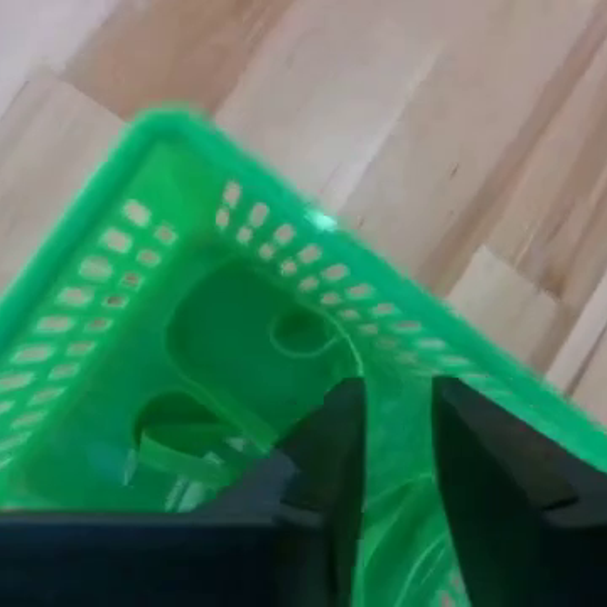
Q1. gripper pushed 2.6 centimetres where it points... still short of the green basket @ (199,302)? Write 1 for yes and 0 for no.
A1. 1

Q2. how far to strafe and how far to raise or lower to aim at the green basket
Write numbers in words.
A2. Five centimetres to the left, then zero centimetres up.

